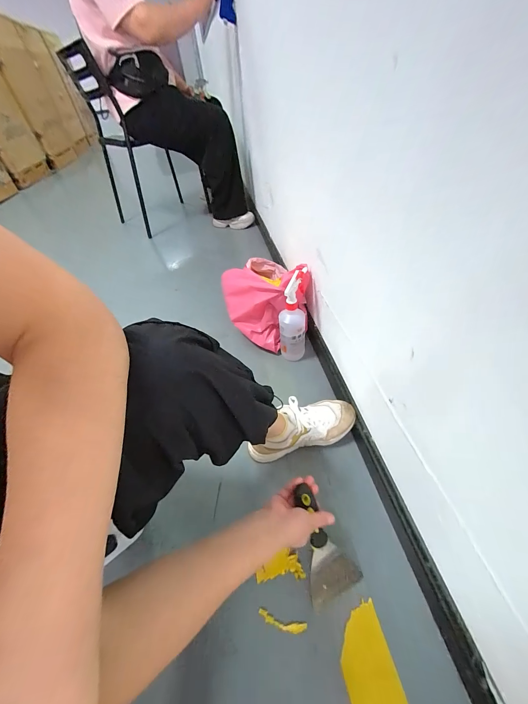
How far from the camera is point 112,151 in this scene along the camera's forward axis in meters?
1.49

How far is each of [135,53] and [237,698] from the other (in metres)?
2.05

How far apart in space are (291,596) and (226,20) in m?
1.95

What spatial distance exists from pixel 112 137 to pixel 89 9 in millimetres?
485

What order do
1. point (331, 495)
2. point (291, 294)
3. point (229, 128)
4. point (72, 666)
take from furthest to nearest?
point (229, 128) > point (291, 294) > point (331, 495) > point (72, 666)

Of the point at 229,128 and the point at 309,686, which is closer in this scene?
the point at 309,686

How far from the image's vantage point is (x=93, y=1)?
105.5 cm

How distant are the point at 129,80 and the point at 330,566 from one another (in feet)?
6.37

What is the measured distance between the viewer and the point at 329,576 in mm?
470

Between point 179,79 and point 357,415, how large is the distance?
1.90 meters

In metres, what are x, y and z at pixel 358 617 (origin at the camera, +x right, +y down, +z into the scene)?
(0.151, 0.423, 0.426)

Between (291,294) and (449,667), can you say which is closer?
(449,667)

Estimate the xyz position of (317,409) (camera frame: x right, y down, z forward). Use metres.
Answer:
(0.123, 0.131, 0.612)

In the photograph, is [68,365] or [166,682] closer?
[68,365]

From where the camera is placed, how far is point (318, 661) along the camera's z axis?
40.1 cm

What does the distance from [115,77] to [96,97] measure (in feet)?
0.66

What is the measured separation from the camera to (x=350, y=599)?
444 millimetres

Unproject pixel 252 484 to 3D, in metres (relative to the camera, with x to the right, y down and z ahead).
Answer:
(-0.025, 0.296, 0.595)

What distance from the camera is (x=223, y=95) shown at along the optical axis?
1.62m

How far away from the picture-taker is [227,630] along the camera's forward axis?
435mm

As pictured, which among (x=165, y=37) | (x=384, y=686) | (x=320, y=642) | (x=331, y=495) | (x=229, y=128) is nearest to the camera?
(x=384, y=686)

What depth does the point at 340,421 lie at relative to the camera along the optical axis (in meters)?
0.59

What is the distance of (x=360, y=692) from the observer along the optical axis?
37.0 cm
